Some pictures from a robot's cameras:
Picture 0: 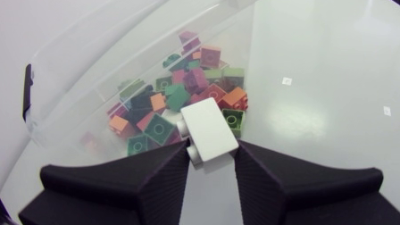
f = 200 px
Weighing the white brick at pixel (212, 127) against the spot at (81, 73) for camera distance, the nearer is the white brick at pixel (212, 127).
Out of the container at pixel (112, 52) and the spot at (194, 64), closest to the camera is the spot at (194, 64).
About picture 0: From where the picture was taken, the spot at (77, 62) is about 0.250 metres away.
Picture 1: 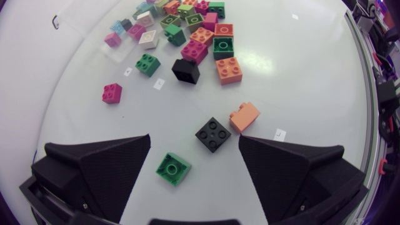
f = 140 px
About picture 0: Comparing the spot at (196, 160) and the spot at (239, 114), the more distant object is the spot at (239, 114).
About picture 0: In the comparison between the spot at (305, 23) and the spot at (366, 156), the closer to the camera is the spot at (366, 156).
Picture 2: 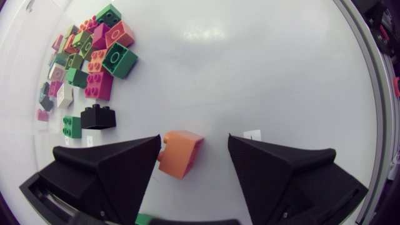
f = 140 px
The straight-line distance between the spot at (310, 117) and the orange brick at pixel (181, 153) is 0.119 metres.
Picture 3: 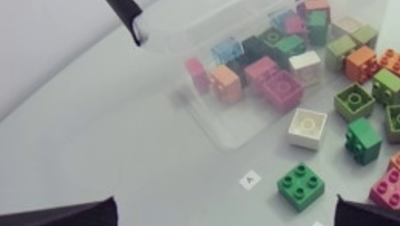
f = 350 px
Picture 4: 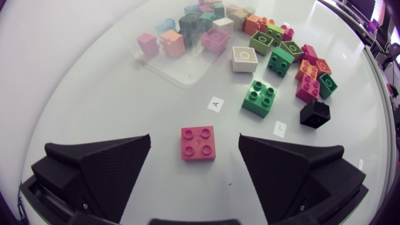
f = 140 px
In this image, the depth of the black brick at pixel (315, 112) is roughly 0.114 metres.
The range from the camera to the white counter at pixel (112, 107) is 0.183 metres.
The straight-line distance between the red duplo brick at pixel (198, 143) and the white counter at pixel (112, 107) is 0.138 metres.
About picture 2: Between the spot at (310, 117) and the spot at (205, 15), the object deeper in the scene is the spot at (205, 15).
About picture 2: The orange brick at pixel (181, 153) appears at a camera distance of 0.091 metres.
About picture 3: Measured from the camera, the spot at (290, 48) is 0.298 metres away.
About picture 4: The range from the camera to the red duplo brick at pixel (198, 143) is 0.128 metres.
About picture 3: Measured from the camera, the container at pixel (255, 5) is 0.228 metres away.
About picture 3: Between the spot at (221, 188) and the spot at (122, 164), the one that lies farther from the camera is the spot at (122, 164).
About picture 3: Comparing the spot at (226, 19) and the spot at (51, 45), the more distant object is the spot at (51, 45).
